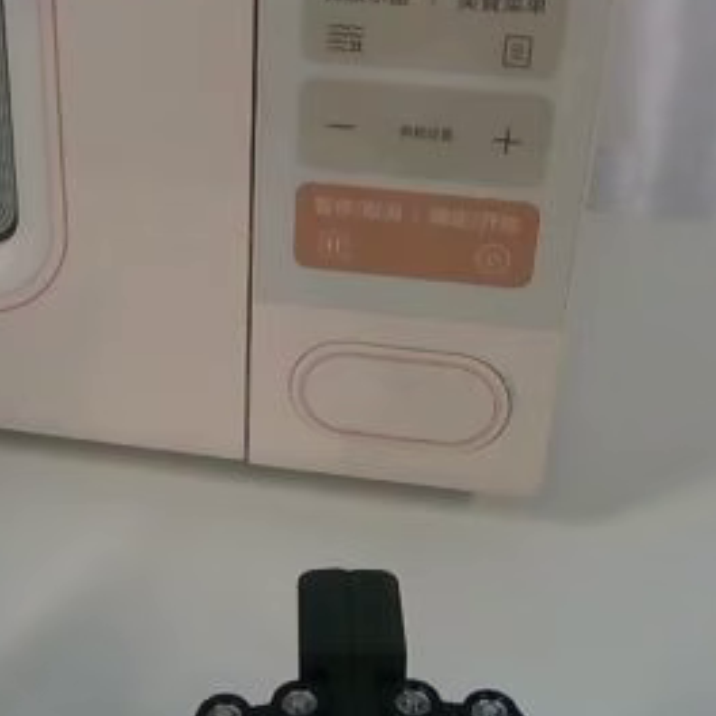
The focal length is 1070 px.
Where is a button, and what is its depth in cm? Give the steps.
Position in the image: (397, 391)
Opposite edges: (290, 383), (511, 406)
Apparent size = √((511 - 290)² + (406 - 383)²) = 222 px
True size ≈ 5.8 cm
Depth = focal length · true size / apparent size = 1070 · 5.8 / 222 = 28.0 cm
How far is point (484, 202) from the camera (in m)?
0.254
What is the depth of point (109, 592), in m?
0.269
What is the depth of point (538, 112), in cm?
24.3
